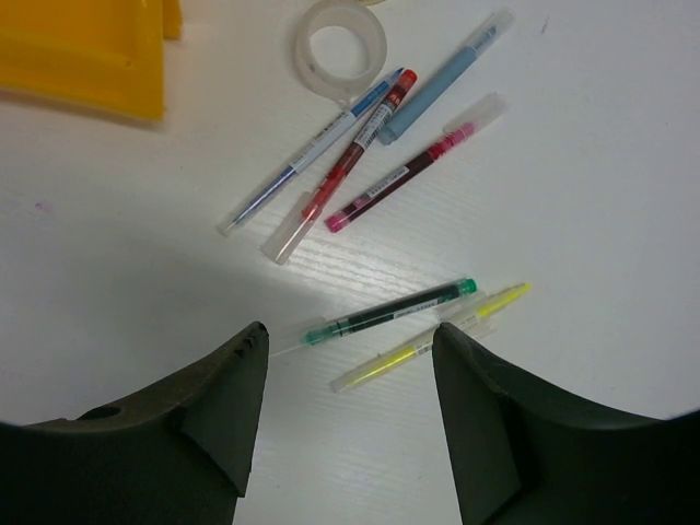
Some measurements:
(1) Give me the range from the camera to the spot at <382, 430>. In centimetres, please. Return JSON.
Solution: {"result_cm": 26.3}
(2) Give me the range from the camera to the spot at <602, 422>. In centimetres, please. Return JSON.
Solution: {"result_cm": 6.2}
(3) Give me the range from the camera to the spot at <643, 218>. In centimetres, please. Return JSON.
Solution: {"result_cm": 30.7}
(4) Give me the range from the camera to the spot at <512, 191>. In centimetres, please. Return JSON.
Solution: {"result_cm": 28.1}
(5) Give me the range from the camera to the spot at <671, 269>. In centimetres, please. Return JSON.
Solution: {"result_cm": 31.4}
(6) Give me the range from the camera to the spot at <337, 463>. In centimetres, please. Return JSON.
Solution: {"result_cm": 25.6}
